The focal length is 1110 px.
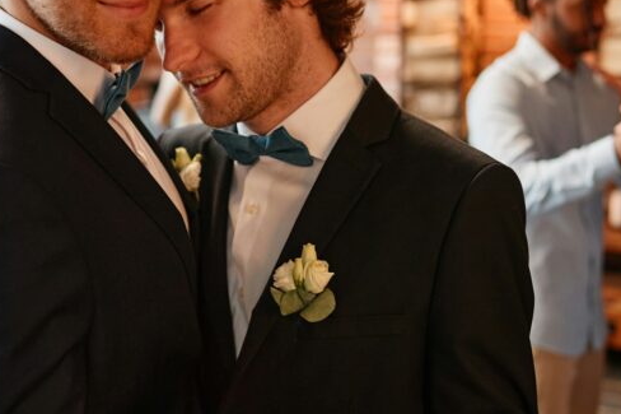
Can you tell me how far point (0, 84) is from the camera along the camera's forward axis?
4.16 feet

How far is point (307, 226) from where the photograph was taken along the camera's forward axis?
1.43m

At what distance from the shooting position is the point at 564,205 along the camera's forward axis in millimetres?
2910

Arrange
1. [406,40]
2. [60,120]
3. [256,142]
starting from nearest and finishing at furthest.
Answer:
1. [60,120]
2. [256,142]
3. [406,40]

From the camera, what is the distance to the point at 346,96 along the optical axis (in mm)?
1570

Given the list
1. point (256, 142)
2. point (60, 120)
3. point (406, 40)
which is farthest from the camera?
point (406, 40)

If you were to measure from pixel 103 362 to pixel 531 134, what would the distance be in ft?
6.50

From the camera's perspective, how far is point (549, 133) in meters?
3.04

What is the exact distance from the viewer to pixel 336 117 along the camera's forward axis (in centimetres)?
155

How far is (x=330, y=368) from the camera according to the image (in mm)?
1408

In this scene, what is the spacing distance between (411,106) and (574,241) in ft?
10.4

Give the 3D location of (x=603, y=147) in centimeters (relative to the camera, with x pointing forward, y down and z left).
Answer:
(267, -15, -71)

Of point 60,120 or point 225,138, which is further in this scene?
point 225,138

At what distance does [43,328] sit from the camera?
1136mm

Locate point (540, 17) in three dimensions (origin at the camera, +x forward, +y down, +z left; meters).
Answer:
(3.03, -0.52, -0.64)

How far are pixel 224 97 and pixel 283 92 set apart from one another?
0.08 meters

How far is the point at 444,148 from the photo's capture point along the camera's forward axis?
4.82ft

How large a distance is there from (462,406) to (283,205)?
384 mm

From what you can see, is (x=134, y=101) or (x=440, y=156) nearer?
(x=440, y=156)

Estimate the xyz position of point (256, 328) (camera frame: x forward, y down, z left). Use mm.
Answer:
(1409, 153, 68)

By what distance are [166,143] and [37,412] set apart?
0.78m

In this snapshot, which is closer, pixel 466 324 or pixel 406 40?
pixel 466 324

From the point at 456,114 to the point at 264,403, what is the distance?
15.5 ft
